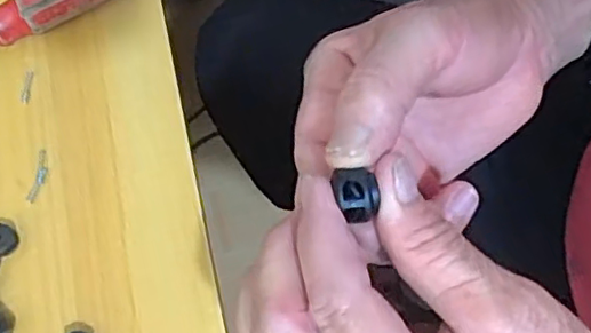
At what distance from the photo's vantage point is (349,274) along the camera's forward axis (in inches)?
7.50

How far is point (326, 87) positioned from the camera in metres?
0.248

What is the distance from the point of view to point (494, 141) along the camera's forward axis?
0.279 m

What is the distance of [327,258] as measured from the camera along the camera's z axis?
7.62 inches

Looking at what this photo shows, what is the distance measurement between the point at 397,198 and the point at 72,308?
6.93 inches

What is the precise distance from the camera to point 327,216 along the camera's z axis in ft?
0.663

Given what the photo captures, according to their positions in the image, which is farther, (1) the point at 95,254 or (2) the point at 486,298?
(1) the point at 95,254

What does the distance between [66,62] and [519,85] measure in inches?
8.72

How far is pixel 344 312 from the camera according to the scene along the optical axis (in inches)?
7.32

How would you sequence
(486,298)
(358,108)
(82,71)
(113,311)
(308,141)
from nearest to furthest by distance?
1. (486,298)
2. (358,108)
3. (308,141)
4. (113,311)
5. (82,71)

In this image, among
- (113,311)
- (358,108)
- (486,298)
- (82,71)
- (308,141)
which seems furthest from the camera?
(82,71)

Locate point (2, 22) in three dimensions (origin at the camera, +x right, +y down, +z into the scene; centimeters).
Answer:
(-14.8, -7.3, 34.0)

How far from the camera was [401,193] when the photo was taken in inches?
8.16

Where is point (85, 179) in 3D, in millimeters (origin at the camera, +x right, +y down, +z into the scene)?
(-101, 6, 330)

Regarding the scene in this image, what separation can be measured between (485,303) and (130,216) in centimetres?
18.4

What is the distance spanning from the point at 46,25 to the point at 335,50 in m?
0.172

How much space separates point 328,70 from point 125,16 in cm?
15.3

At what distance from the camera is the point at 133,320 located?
310 millimetres

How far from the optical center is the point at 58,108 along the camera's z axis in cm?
34.3

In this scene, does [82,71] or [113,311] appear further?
[82,71]

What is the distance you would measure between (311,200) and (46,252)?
16.8 centimetres

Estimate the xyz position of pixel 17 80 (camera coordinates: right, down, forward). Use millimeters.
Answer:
(-143, -44, 349)

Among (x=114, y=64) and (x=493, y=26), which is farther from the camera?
(x=114, y=64)
